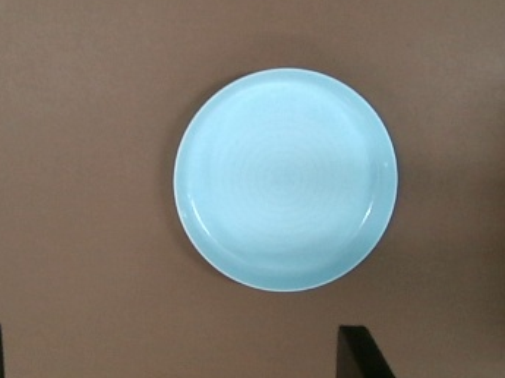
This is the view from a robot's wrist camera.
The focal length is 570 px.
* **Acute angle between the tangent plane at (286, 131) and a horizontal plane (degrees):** 1°
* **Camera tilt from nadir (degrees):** 10°
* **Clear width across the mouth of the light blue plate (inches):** 7 inches
